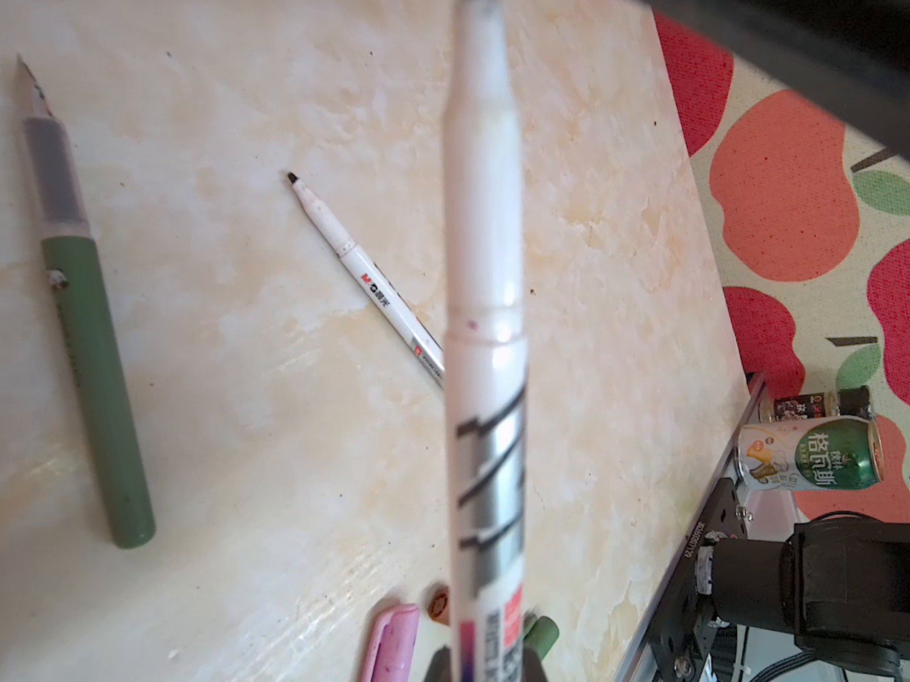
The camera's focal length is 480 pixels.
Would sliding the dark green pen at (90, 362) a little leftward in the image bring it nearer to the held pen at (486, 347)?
no
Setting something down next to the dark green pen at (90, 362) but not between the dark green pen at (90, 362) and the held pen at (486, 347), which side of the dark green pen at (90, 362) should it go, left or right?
left
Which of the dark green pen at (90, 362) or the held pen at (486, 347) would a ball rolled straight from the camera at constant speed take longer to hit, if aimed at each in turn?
the dark green pen
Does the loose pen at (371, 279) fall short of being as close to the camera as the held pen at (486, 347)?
yes
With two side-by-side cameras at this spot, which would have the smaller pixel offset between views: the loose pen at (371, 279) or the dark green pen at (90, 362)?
the loose pen
